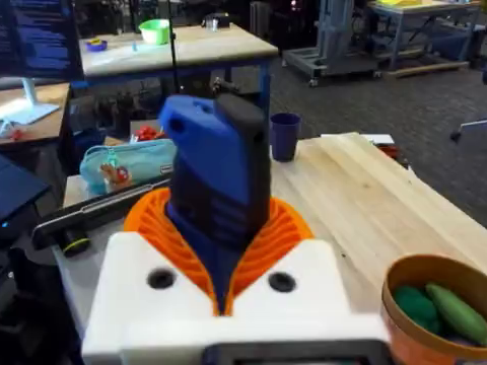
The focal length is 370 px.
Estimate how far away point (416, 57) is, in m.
4.007
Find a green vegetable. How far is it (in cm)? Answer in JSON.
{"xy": [443, 310], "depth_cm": 45.0}
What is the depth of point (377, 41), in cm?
393.1
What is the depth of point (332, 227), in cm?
70.7
